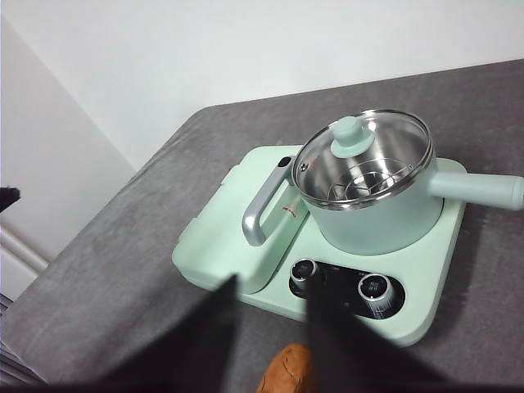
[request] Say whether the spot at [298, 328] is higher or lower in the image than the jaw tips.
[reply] lower
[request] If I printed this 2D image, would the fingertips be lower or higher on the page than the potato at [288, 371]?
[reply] higher
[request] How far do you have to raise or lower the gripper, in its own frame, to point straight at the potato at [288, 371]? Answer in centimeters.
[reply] 23.2 down
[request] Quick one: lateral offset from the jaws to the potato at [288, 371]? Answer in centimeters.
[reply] 2.0 right
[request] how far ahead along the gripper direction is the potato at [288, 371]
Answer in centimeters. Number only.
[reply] 18.3
